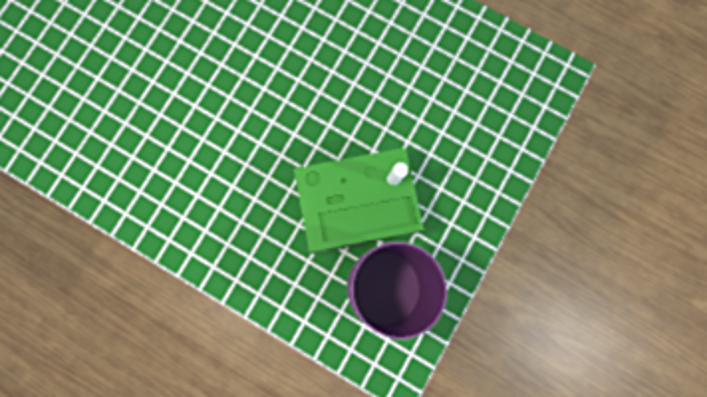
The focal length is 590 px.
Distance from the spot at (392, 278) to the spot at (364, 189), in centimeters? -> 13.7
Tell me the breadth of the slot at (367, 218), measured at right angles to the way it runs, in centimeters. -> 3.6
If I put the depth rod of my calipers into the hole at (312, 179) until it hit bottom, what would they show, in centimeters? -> 0.7
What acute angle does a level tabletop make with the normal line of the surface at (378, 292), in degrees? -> 90
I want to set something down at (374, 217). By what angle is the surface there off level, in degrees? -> 1
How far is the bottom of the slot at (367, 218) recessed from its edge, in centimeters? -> 0.8
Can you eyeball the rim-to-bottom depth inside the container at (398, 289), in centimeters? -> 14.2
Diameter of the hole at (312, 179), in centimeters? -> 2.0
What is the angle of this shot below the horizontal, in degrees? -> 81
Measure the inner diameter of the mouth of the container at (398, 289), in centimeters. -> 10.2
